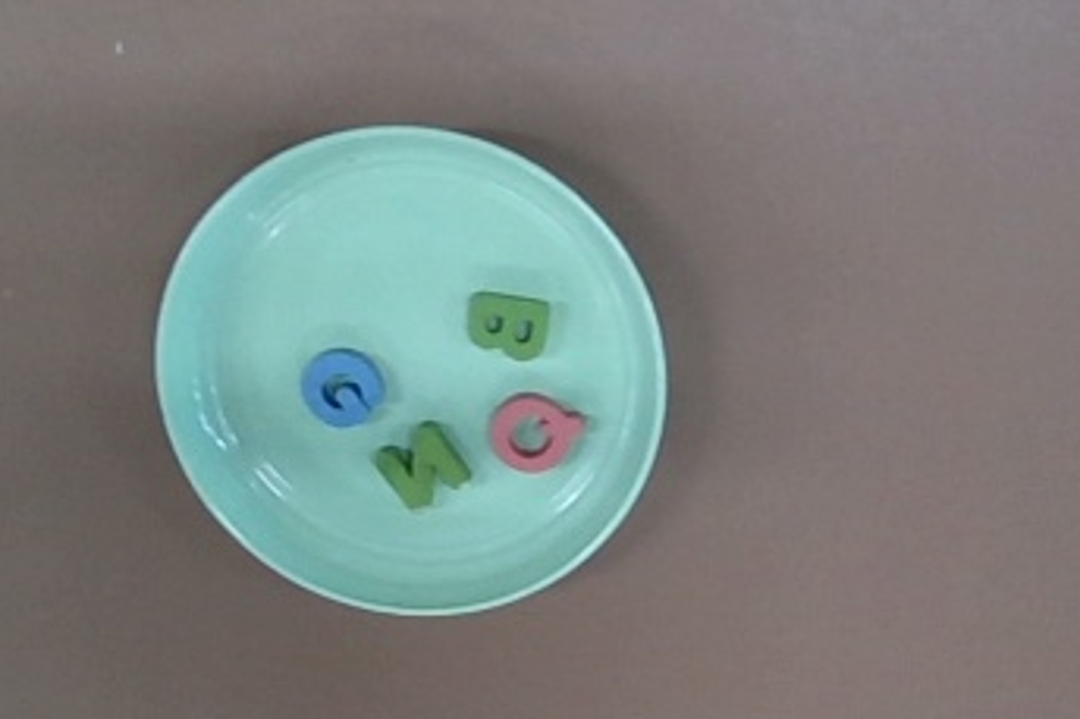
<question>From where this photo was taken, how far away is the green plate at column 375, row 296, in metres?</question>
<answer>approx. 0.483 metres</answer>
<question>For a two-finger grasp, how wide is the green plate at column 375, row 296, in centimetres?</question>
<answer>approx. 19.6 centimetres</answer>
